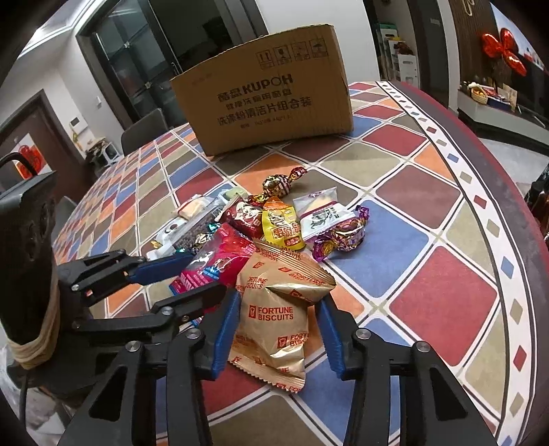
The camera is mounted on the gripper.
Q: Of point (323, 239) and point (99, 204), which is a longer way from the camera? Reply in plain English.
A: It would be point (99, 204).
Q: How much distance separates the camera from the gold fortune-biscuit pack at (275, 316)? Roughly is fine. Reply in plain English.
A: I'd say 10 cm.
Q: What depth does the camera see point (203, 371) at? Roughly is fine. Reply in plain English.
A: Point (203, 371) sits about 6 cm away.
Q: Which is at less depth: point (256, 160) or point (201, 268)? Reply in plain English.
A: Point (201, 268) is nearer.
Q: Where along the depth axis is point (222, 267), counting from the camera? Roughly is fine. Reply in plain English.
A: About 14 cm from the camera.
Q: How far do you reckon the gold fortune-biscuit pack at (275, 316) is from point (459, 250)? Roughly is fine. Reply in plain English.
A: I get 14 cm.
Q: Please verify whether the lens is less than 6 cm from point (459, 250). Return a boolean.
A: false
